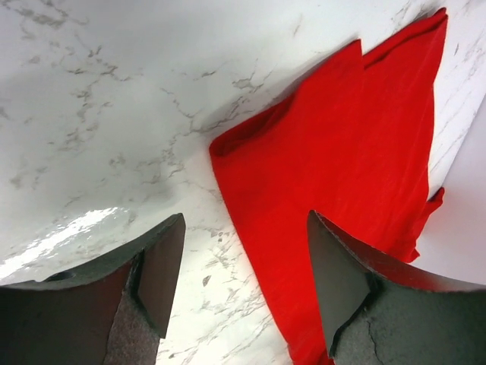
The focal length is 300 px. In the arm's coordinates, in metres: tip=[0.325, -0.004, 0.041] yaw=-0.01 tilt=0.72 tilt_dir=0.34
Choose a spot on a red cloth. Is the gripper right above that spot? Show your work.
Red cloth: pixel (342, 150)
Going straight down, the gripper lands at: (207, 189)
Gap right in the picture ~ 0.123 m
Gap up in the picture ~ -0.019 m, ignoring height (the point only appears above the landing spot because of the viewpoint)
Picture right, in the arm's axes = (cos(yaw), sin(yaw)) = (cos(-0.01), sin(-0.01)) = (1.000, -0.010)
Picture up, in the arm's axes = (-sin(yaw), cos(yaw)) = (0.010, 1.000)
Move = gap right * picture right + gap up * picture up = 0.123 * (1.000, -0.010) + (-0.019) * (0.010, 1.000) = (0.123, -0.020) m
New position = tip + move = (0.325, -0.004) + (0.123, -0.020) = (0.448, -0.024) m
Length of the move = sqrt(0.123**2 + (-0.020)**2) = 0.125 m
Lined up (within 0.02 m)? 0.125 >= 0.02, so no
